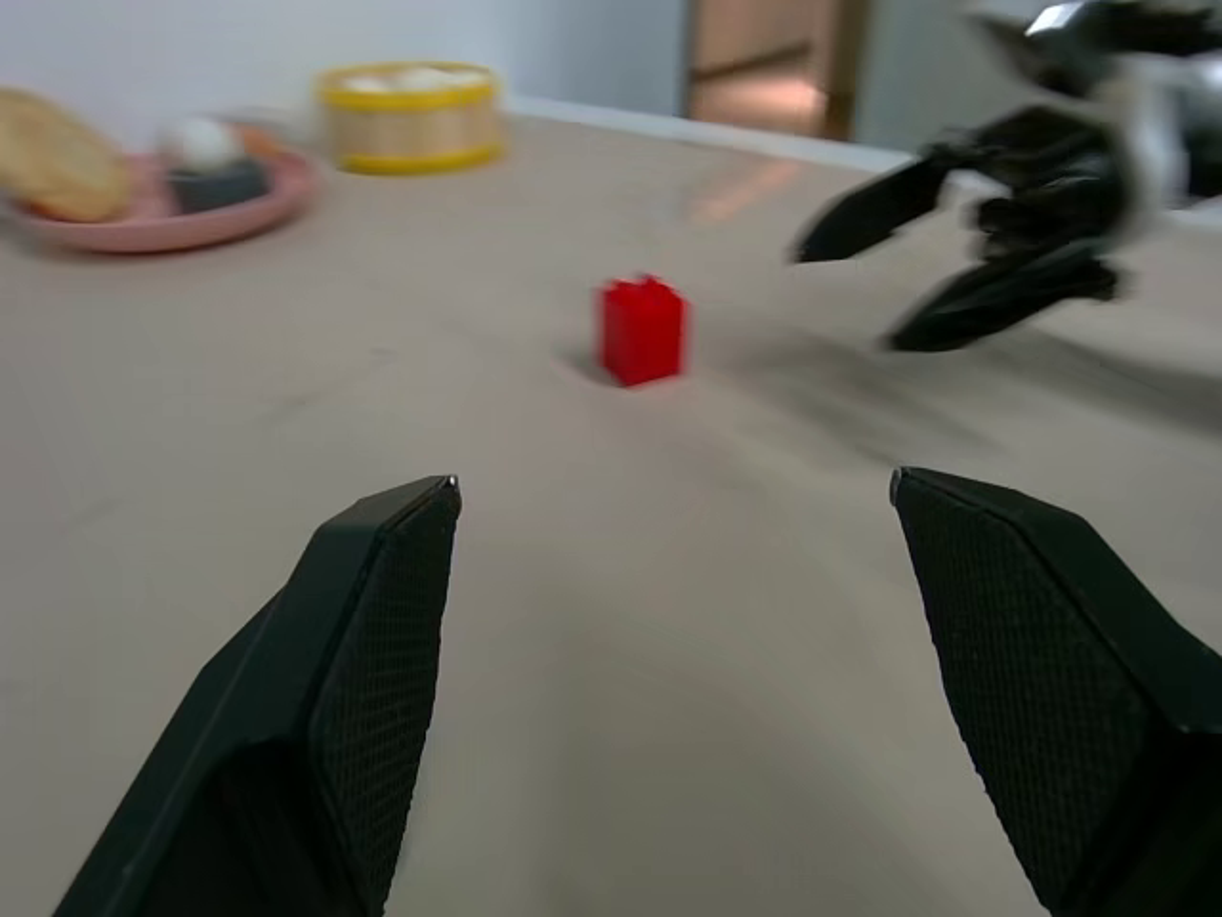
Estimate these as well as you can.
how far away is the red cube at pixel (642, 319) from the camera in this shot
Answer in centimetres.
33.2 centimetres
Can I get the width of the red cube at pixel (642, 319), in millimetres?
39 millimetres
